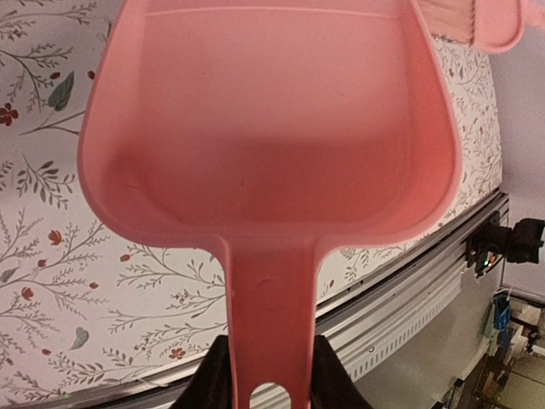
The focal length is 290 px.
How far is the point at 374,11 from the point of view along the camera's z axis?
11.4 cm

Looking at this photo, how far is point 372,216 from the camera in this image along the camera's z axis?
0.368 feet

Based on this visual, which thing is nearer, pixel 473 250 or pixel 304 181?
pixel 304 181

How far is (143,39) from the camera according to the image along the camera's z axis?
116 millimetres

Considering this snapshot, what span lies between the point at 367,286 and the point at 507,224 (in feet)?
1.930

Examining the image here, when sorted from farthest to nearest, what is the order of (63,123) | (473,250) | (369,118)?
(473,250), (63,123), (369,118)

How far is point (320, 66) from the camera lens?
0.381 ft

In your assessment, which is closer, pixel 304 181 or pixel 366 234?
pixel 366 234

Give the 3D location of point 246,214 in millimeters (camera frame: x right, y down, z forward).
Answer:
(-9, 5, 116)

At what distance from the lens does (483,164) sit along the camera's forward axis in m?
0.499

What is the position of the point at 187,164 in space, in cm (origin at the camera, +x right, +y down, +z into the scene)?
(-3.4, -1.5, 11.7)

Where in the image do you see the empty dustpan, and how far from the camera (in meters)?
(272, 137), 0.116 meters

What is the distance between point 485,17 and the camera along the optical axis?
5.97 inches

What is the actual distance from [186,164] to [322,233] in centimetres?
6.7

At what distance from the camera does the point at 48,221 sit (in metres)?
0.177

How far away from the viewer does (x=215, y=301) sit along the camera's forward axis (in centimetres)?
25.0

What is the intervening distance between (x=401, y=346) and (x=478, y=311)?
1.227 ft

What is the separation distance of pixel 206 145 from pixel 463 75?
1.827 ft
